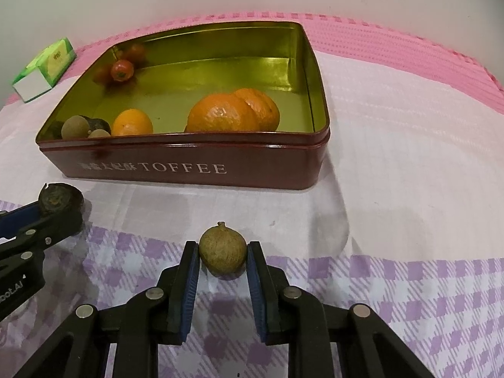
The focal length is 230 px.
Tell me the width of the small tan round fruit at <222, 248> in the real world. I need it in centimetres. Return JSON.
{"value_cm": 2.3}
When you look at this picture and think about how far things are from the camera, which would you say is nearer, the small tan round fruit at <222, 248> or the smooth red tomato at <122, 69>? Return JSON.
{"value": "small tan round fruit"}
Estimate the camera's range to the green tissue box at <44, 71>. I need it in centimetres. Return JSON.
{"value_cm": 30.3}
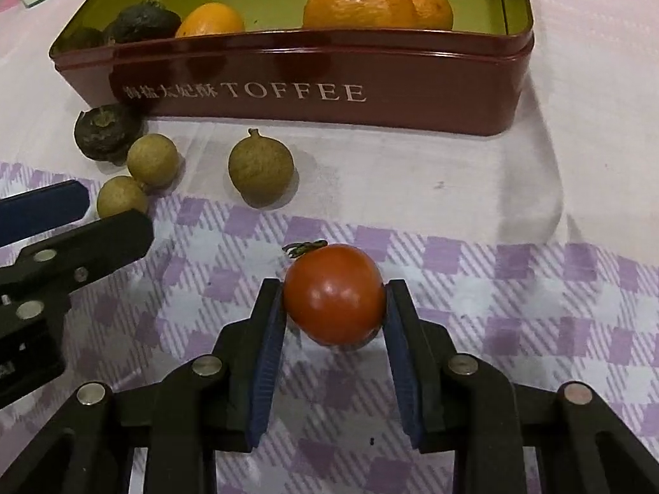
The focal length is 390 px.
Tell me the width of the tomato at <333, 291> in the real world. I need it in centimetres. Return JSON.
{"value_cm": 3.0}
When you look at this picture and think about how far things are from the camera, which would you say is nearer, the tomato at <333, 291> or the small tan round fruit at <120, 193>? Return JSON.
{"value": "tomato"}
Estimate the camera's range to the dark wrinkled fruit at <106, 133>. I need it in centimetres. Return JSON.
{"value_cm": 16.4}
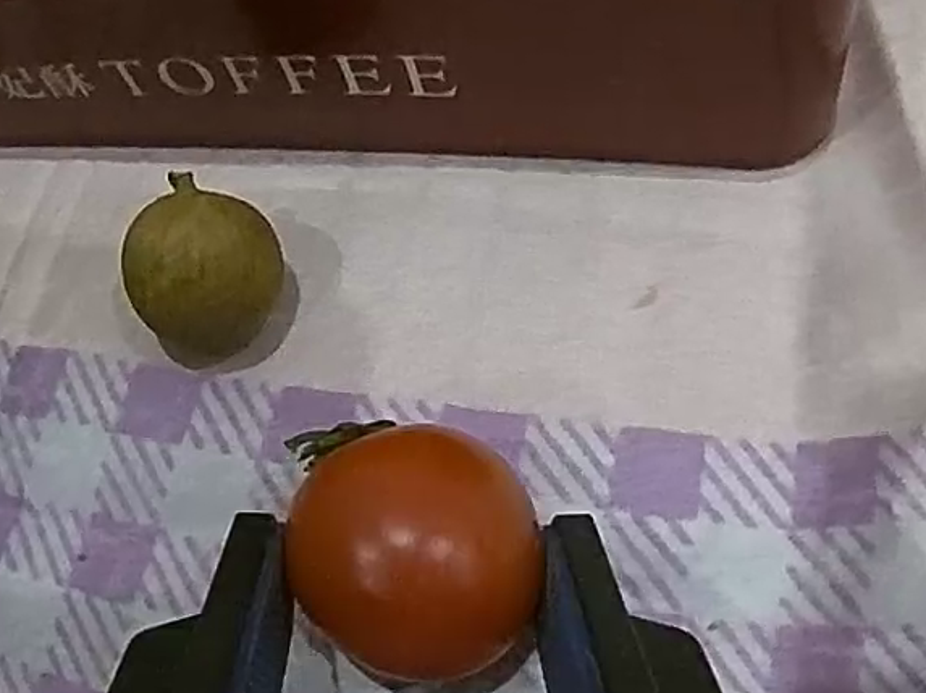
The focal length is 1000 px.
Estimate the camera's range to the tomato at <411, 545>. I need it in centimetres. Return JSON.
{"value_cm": 10.7}
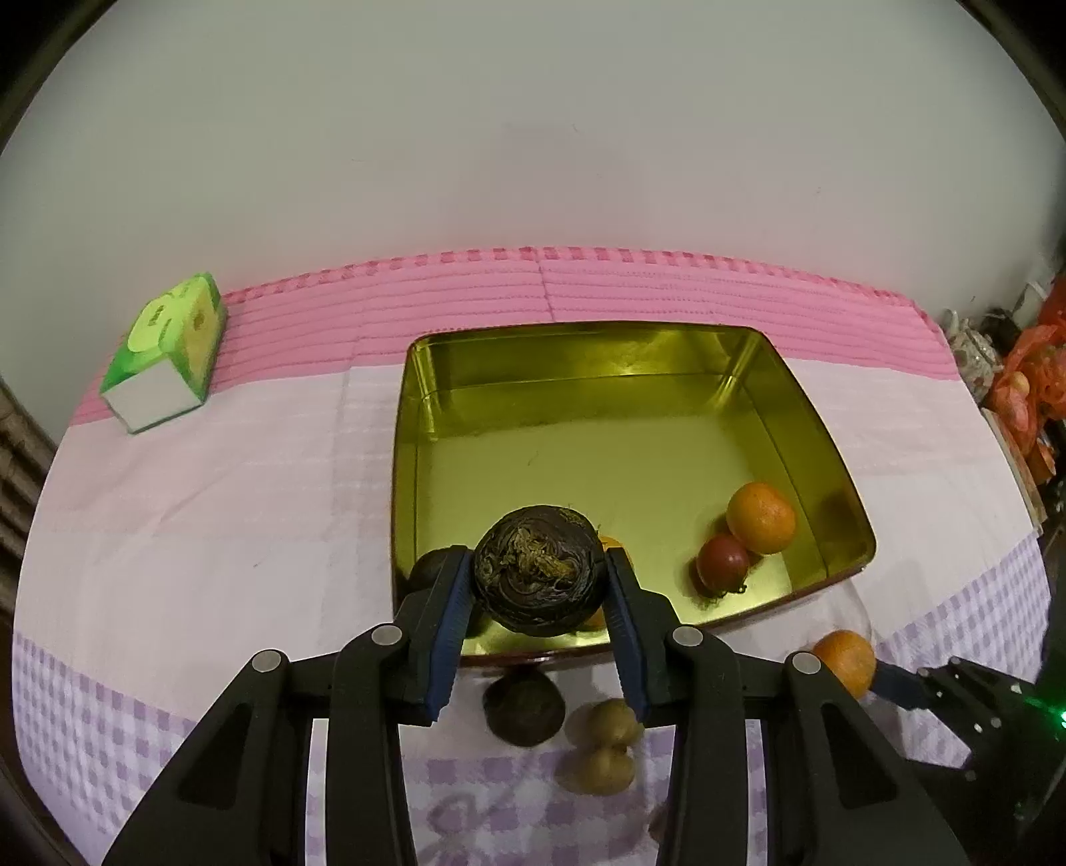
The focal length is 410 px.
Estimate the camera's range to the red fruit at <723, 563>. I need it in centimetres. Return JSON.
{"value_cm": 17.7}
